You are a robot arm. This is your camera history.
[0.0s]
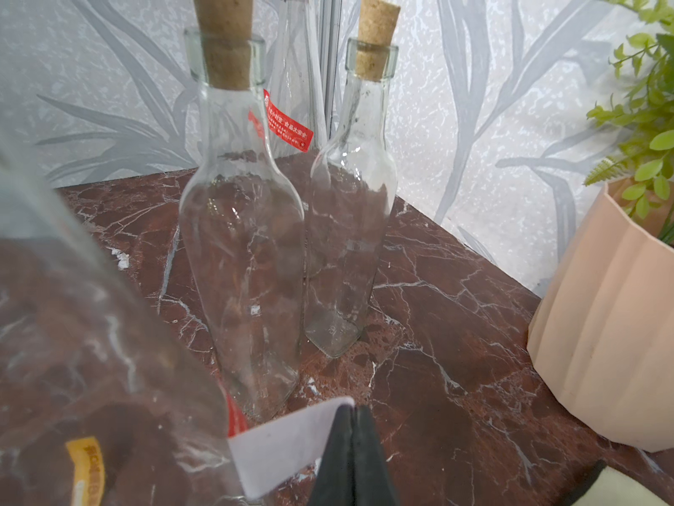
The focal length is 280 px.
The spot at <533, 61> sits 36.3 cm from the camera.
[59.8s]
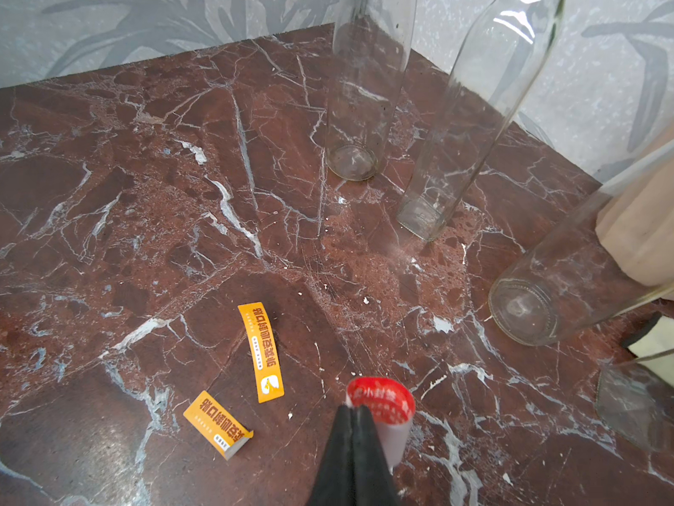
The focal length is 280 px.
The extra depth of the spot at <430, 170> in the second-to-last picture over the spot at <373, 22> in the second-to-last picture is 38.3 cm.
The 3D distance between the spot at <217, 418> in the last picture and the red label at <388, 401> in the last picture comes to 17.3 cm.
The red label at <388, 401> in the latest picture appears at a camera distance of 10.4 cm.
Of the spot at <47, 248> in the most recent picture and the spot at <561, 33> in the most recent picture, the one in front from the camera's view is the spot at <47, 248> in the most recent picture.
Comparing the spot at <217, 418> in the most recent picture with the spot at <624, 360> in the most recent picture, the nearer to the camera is the spot at <217, 418> in the most recent picture.
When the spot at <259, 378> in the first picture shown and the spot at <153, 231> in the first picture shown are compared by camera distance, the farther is the spot at <153, 231> in the first picture shown.
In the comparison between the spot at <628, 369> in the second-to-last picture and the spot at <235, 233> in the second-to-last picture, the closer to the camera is the spot at <235, 233> in the second-to-last picture.
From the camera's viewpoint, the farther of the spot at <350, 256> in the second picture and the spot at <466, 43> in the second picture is the spot at <350, 256> in the second picture.
